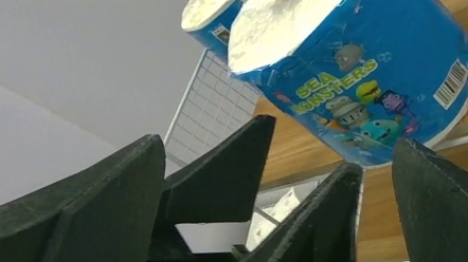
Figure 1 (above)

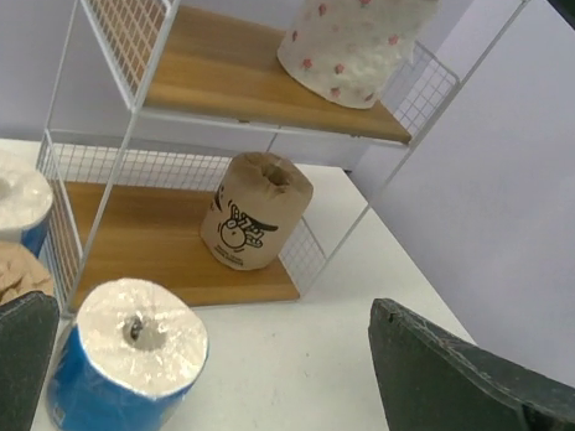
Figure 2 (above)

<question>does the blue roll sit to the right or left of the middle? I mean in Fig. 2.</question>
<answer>Left</answer>
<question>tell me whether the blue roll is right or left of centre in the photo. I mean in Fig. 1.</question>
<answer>Right</answer>
